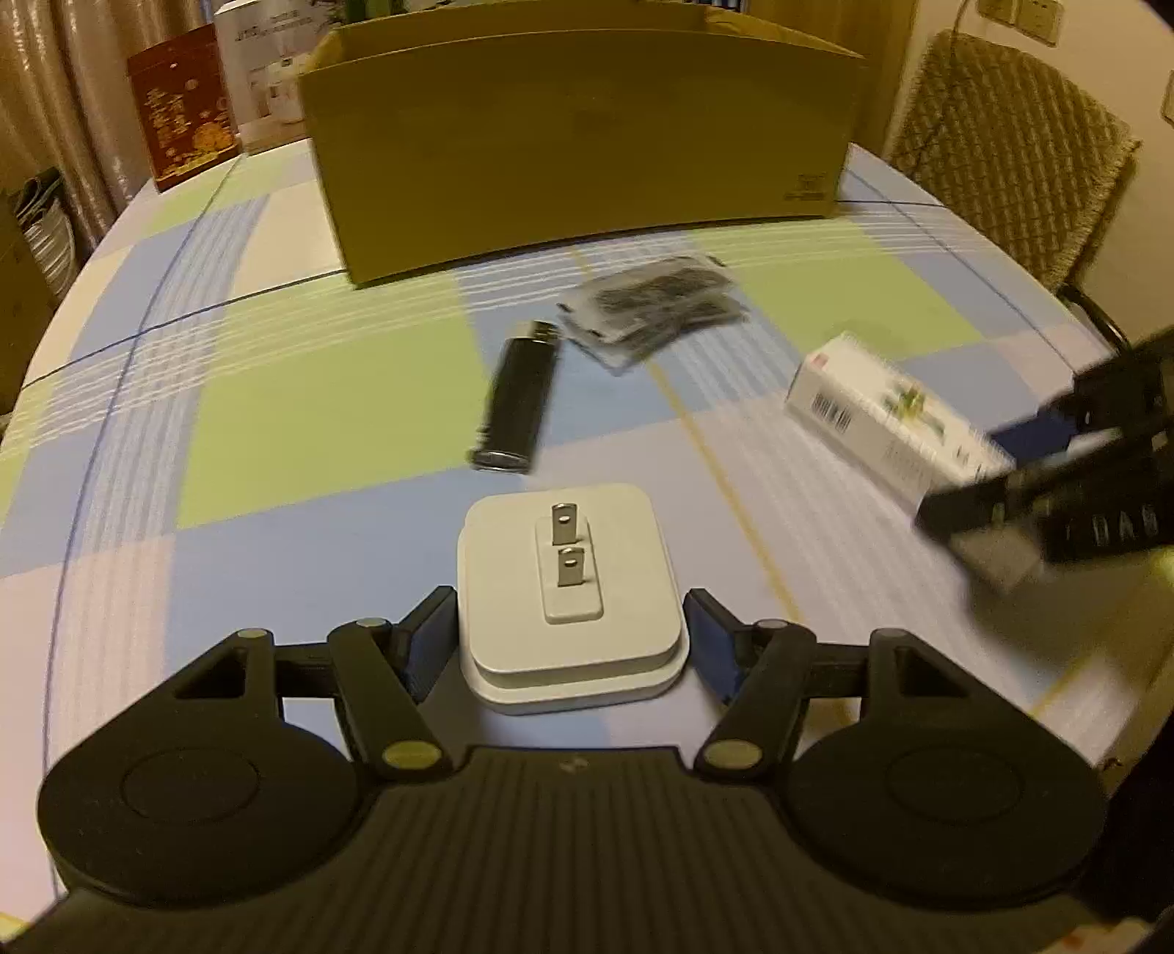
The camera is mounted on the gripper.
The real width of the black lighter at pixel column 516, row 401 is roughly 2.4 centimeters.
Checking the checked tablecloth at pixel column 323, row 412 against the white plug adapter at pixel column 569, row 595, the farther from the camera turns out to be the checked tablecloth.
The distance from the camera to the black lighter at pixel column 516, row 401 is 21.5 centimeters.
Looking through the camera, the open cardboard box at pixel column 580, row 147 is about 25.8 centimeters away.
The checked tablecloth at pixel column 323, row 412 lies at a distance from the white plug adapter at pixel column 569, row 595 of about 15.4 centimeters.
